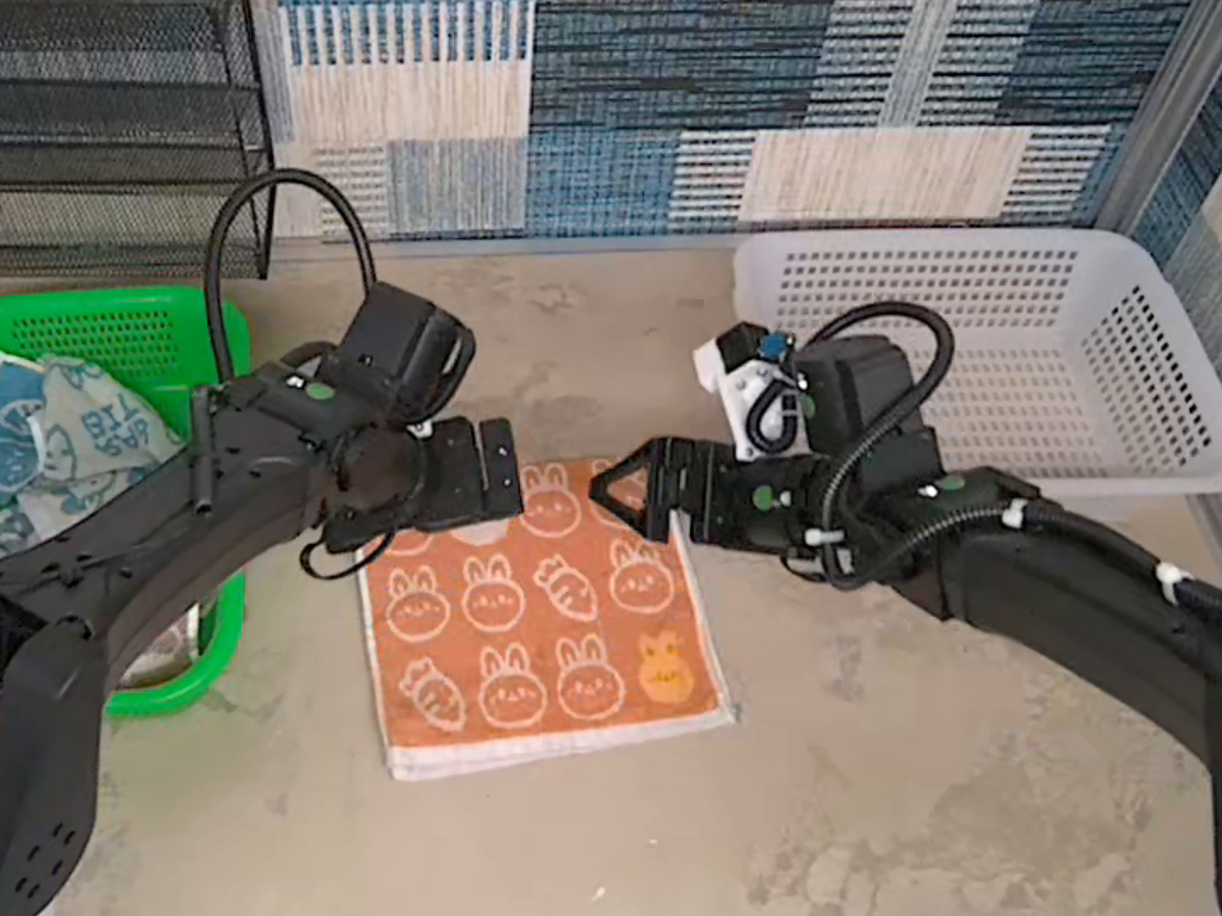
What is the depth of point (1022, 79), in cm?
113.6
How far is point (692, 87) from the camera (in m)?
1.140
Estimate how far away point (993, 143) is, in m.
1.190
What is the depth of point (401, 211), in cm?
123.7
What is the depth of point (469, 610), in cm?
97.7
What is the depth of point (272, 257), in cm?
111.7
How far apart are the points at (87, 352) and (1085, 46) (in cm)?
89.3
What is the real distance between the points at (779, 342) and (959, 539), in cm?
22.0
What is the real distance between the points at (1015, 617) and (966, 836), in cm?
33.3
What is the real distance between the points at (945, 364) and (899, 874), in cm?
36.4
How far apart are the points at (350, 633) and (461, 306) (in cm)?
34.4
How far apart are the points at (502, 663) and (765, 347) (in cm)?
30.6
